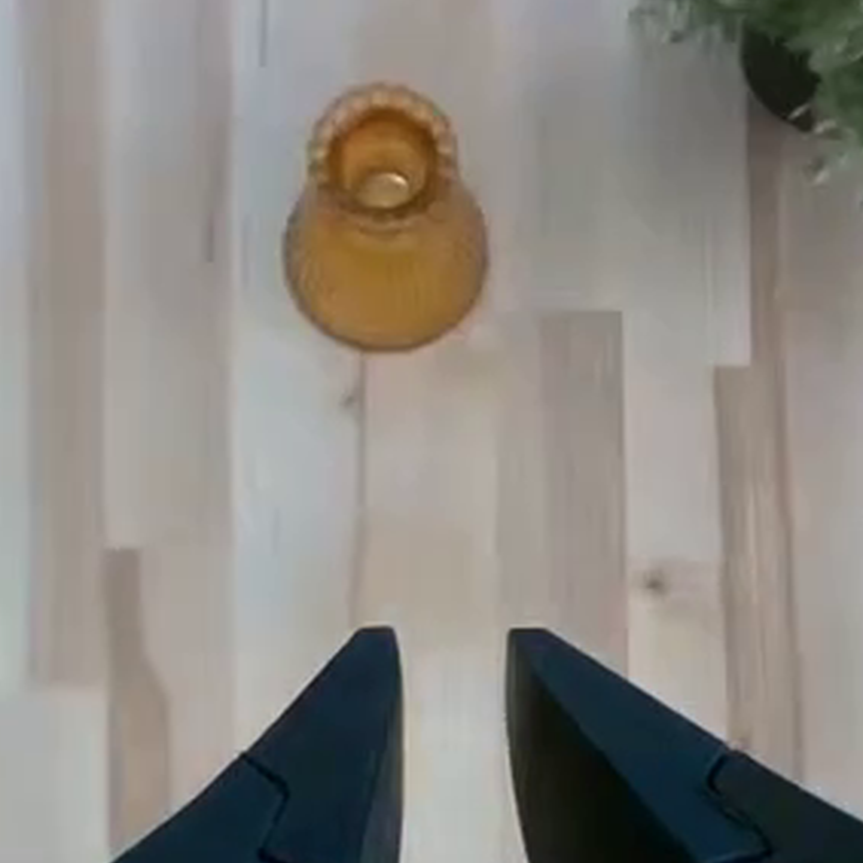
The amber holder is approximately 2.5 in in width.
